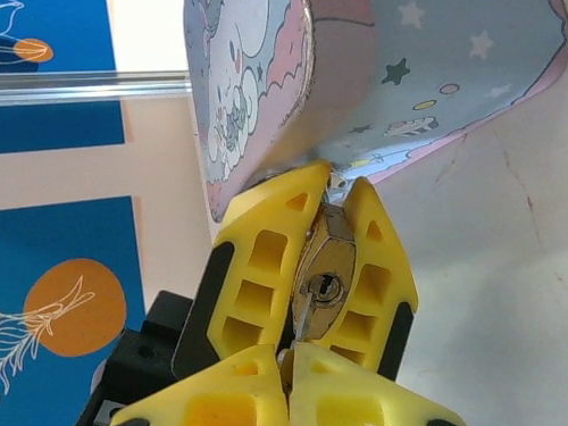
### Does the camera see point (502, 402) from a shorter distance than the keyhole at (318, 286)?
Nope

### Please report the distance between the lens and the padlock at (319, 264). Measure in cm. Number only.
11.1

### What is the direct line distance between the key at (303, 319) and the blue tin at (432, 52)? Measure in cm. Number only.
7.1

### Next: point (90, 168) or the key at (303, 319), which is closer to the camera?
key at (303, 319)

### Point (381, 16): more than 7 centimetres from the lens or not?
Yep

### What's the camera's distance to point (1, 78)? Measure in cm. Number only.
81.1

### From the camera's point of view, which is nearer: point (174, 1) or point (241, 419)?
point (241, 419)

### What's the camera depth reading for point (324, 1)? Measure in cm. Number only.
8.8

